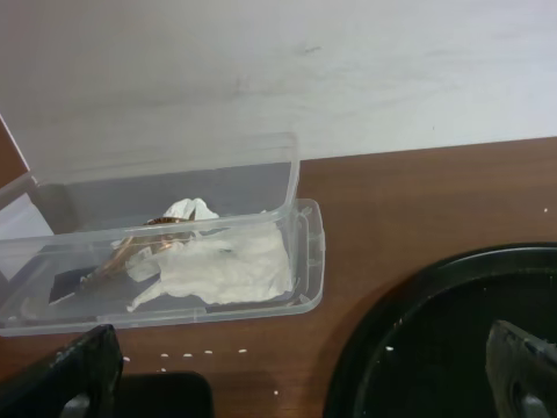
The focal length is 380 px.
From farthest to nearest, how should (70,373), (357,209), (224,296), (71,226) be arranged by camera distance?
(71,226) → (357,209) → (224,296) → (70,373)

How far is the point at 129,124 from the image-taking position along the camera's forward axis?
635mm

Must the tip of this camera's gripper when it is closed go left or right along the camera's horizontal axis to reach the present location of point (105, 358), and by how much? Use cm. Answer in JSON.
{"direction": "left", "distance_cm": 4.7}

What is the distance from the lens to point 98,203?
50.9cm

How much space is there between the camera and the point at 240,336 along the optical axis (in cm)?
32.3

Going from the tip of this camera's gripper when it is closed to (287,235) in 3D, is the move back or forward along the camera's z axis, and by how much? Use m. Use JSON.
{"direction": "forward", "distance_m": 0.209}

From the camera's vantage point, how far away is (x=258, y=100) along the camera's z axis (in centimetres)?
58.8

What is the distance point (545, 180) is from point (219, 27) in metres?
0.487

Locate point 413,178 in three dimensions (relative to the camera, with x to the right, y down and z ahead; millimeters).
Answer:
(190, -43, 517)

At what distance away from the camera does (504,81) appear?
53.0 centimetres

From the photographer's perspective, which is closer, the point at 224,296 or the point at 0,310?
the point at 224,296

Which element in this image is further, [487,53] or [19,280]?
[487,53]

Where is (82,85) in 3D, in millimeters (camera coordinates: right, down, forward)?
(-305, -193, 610)

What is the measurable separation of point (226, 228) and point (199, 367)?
0.113m

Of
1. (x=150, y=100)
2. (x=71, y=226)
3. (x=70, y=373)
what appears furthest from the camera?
(x=150, y=100)

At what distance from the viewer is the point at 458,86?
0.541 meters

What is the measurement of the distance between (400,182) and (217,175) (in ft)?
0.807

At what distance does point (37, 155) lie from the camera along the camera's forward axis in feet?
2.249

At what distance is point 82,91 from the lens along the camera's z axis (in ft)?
2.021

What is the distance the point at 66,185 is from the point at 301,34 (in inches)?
14.64

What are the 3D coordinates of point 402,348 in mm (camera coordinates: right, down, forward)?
(94, 106, 279)

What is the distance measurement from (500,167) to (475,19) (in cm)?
20.7

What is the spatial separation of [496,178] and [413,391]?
13.67 inches

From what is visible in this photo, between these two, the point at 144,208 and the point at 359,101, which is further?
the point at 359,101

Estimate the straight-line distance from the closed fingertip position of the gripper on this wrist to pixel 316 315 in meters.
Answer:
0.243

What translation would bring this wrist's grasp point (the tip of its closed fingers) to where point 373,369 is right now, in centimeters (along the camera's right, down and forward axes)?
(6.2, 8.2, 17.2)

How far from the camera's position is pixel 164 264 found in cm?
36.1
